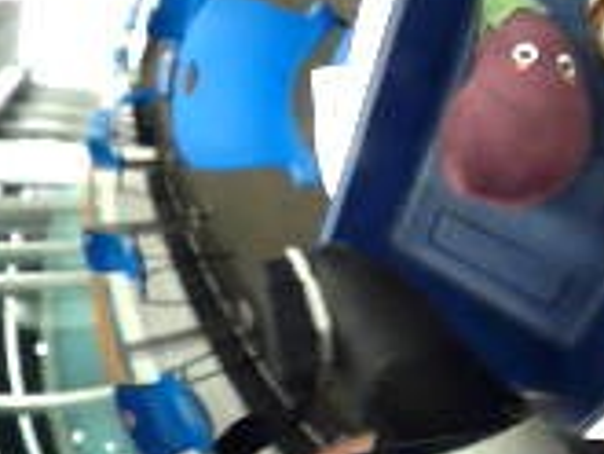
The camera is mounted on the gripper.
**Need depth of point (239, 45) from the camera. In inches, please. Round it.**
approx. 22 inches

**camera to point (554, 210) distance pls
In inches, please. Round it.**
approx. 7 inches

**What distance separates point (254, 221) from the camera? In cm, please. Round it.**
approx. 184 centimeters

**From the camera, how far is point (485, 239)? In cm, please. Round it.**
approx. 23 centimeters

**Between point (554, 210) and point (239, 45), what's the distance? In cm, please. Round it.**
approx. 65 centimeters

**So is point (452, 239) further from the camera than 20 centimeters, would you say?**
yes

